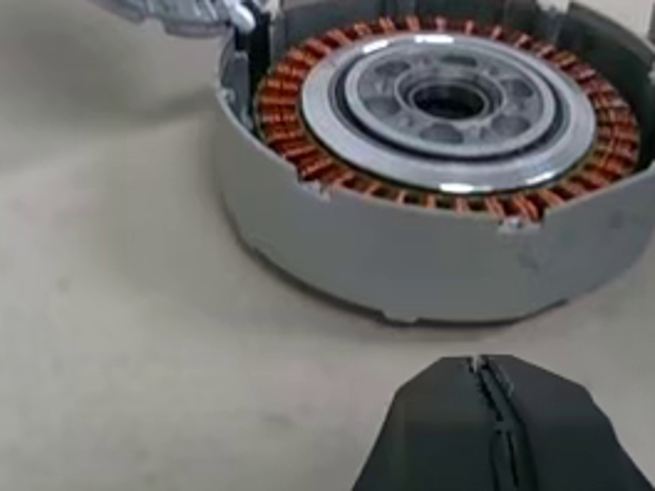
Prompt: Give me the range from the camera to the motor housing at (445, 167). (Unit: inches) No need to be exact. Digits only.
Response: 7

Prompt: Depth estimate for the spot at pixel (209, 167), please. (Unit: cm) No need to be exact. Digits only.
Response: 21

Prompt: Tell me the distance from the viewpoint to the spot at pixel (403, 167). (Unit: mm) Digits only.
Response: 173

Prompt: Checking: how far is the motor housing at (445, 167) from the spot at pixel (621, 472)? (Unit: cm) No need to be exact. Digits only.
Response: 11

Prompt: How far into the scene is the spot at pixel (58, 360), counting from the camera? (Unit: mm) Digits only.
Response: 165

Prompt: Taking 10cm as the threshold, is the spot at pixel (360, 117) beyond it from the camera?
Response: Yep

